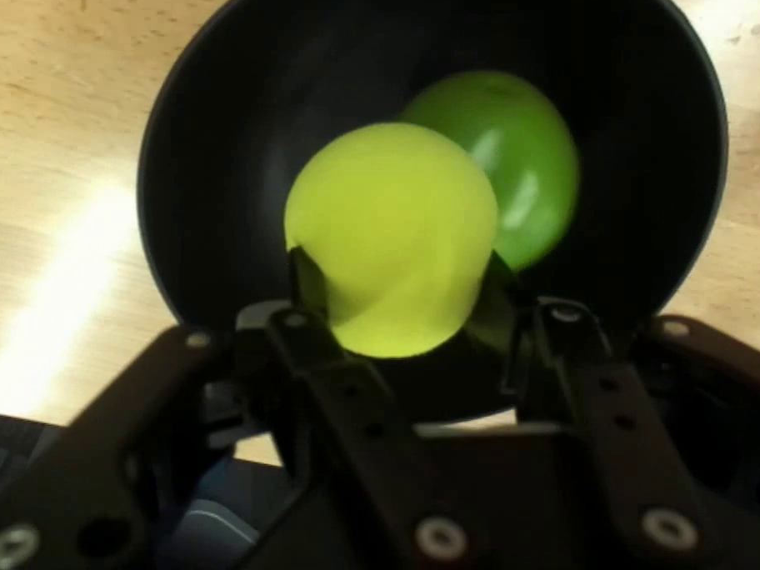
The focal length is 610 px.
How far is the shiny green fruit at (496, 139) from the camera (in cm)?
19.3
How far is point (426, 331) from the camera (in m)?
0.15
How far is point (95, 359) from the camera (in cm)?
30.0
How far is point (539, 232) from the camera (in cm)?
19.0
